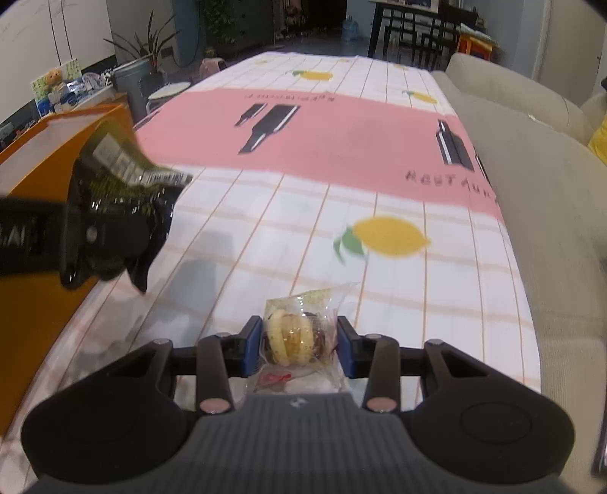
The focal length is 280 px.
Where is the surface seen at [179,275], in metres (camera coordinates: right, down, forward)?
(-0.092, 0.015, 0.204)

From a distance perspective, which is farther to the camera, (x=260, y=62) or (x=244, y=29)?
(x=244, y=29)

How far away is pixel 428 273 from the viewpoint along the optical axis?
0.200 meters

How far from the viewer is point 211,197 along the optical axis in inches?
10.30

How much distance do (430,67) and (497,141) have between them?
10.109 feet

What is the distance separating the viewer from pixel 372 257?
0.695 feet

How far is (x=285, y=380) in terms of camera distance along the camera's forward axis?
13.0cm

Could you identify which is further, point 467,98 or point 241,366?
point 467,98

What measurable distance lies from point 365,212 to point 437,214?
0.071 meters

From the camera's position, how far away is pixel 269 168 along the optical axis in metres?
0.290

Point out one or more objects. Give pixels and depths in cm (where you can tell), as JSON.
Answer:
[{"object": "clear-wrapped yellow pastry", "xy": [294, 336]}, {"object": "orange box", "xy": [38, 167]}, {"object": "green packet", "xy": [121, 189], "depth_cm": 12.3}]

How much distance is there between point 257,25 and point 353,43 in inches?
58.65

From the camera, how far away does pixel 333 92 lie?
1.494 ft

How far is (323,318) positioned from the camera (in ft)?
0.425

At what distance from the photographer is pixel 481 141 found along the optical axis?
36.0cm

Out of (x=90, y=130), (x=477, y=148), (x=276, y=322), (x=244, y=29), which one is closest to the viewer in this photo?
(x=276, y=322)

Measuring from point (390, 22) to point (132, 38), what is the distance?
8.715ft

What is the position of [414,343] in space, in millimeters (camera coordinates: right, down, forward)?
(74, 56, 166)
